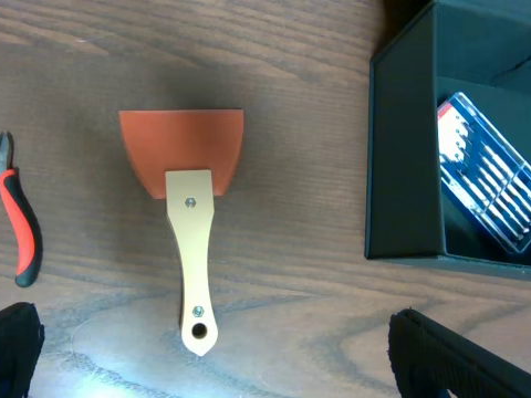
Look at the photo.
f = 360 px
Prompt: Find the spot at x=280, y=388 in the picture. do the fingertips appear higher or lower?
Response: higher

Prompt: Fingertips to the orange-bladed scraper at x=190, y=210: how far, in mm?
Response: ~164 mm

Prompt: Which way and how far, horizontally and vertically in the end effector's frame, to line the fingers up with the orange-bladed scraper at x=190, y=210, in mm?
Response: 18 mm left, then 48 mm down

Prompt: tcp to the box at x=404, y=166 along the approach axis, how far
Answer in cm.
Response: ~17.0 cm

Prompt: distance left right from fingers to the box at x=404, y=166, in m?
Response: 0.134 m right

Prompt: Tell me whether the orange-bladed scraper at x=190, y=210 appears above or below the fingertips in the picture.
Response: above

